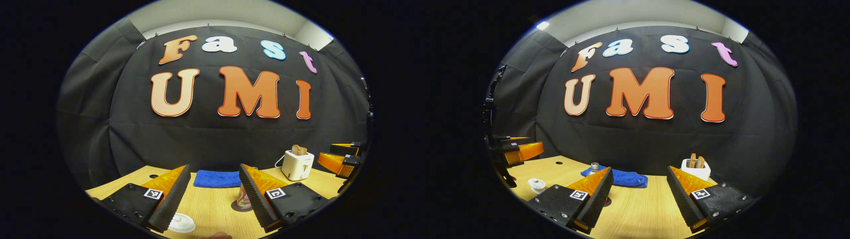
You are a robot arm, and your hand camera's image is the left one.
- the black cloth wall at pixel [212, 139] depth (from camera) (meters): 0.572
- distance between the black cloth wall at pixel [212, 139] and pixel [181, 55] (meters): 0.652
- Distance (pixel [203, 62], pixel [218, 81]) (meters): 0.184
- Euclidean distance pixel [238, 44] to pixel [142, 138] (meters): 0.977
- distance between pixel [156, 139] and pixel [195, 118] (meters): 0.298
